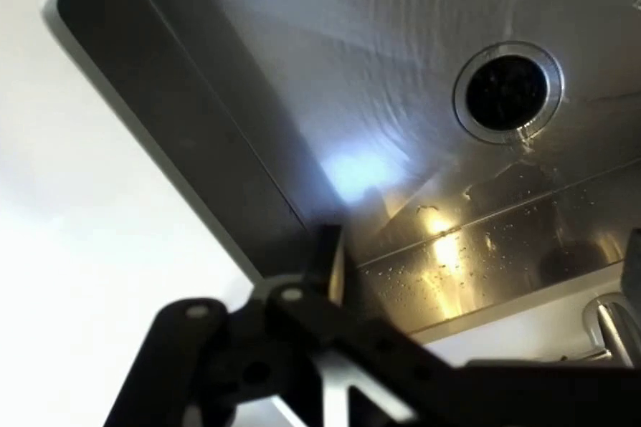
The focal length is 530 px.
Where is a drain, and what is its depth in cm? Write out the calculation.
Pixel: (509, 80)
Edge pixels: (455, 103), (561, 81)
Span in pixels = √((561 − 455)² + (103 − 81)²) = 108 px
True span ≈ 11.4 cm
Distance from the camera = focal length × true span / span in pixels = 530 × 11.4 / 108 = 55.9 cm
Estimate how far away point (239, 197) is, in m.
0.517
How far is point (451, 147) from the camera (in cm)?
59.2
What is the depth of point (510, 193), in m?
0.621
